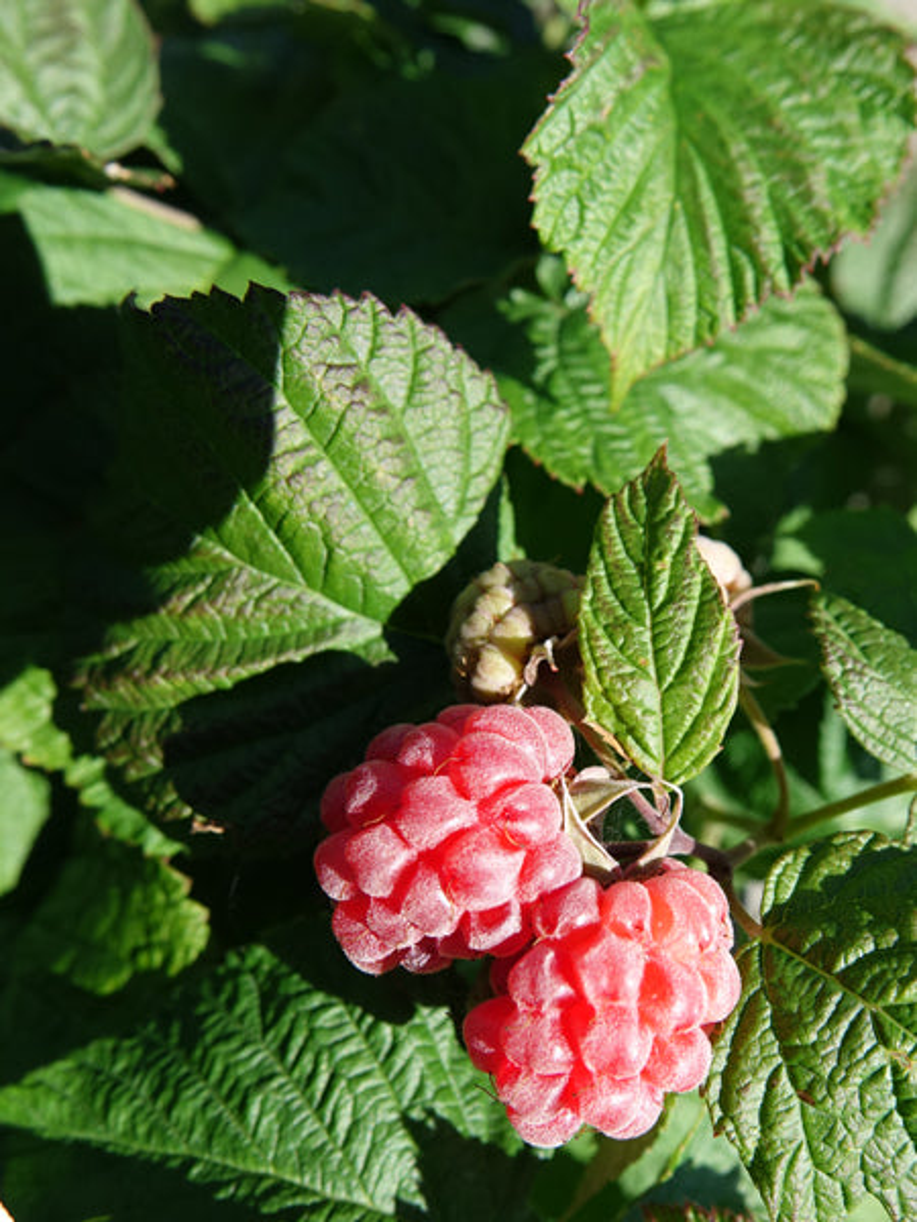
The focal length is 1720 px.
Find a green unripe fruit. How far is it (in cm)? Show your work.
Location: (508, 626)
Opposite edges: (459, 691), (555, 567)
Apparent size = √((555 - 459)² + (691 - 567)²) = 157 px
Physical size ≈ 1.2 cm
Depth = focal length · physical size / apparent size = 1720 · 1.2 / 157 = 13.1 cm
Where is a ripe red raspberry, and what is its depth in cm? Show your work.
Location: (608, 1003)
Opposite edges: (512, 1123), (712, 878)
Apparent size = √((712 - 512)² + (1123 - 878)²) = 316 px
Physical size ≈ 2.1 cm
Depth = focal length · physical size / apparent size = 1720 · 2.1 / 316 = 11.4 cm
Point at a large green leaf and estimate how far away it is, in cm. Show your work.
Location: (282, 497)
Opposite edges: (119, 750), (404, 314)
Apparent size = √((404 - 119)² + (750 - 314)²) = 521 px
Physical size ≈ 4.3 cm
Depth = focal length · physical size / apparent size = 1720 · 4.3 / 521 = 14.2 cm
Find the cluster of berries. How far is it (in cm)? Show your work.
Location: (532, 913)
Opposite edges: (369, 746), (683, 1088)
Apparent size = √((683 - 369)² + (1088 - 746)²) = 464 px
Physical size ≈ 3.1 cm
Depth = focal length · physical size / apparent size = 1720 · 3.1 / 464 = 11.5 cm
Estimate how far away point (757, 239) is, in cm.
15.5
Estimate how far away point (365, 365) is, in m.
0.139
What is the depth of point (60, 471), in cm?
18.4
